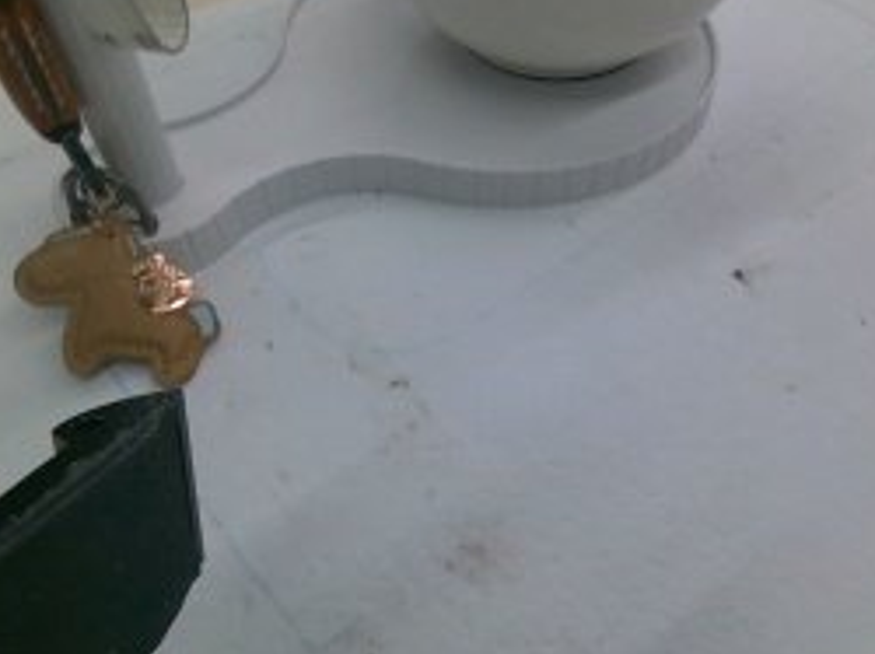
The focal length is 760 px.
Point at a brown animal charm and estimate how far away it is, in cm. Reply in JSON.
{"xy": [134, 320], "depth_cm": 21.1}
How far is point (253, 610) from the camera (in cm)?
17.7
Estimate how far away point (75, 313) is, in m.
0.210
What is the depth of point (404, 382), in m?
0.214
